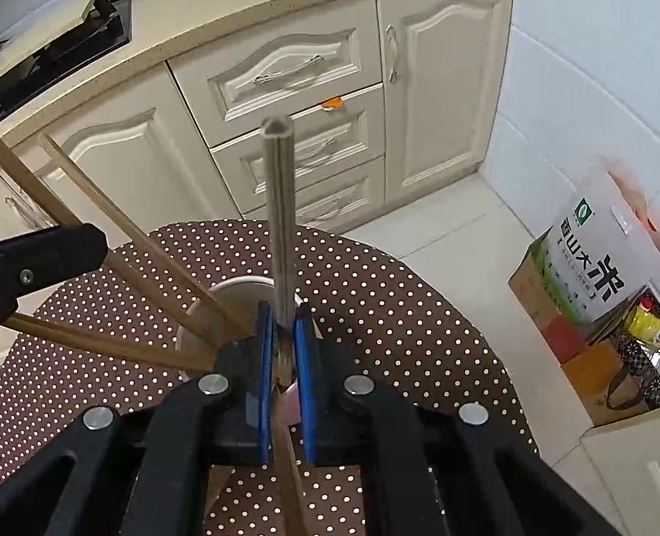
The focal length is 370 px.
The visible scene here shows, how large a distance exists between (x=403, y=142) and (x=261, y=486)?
853mm

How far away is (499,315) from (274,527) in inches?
36.17

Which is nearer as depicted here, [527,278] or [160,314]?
[160,314]

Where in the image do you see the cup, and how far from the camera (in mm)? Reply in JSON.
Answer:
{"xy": [240, 296], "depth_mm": 201}

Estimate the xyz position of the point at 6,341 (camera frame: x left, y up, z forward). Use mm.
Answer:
(1025, -284, 843)

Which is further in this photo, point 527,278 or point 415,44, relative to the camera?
point 527,278

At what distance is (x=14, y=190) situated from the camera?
507 millimetres

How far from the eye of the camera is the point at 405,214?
1167 millimetres

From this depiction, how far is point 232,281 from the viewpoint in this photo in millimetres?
201

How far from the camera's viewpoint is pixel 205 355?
19.0 centimetres

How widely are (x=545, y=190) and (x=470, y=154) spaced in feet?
0.911

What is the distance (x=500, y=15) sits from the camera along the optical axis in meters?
0.671

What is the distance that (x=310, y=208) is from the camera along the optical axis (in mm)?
961

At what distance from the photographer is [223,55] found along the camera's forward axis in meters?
0.520

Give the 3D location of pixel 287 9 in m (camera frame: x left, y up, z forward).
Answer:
(0.057, 0.420, 0.494)

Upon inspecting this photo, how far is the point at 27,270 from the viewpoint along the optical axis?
87 millimetres

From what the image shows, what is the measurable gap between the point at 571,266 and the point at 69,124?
41.36 inches

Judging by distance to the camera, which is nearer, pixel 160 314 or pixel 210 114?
pixel 160 314
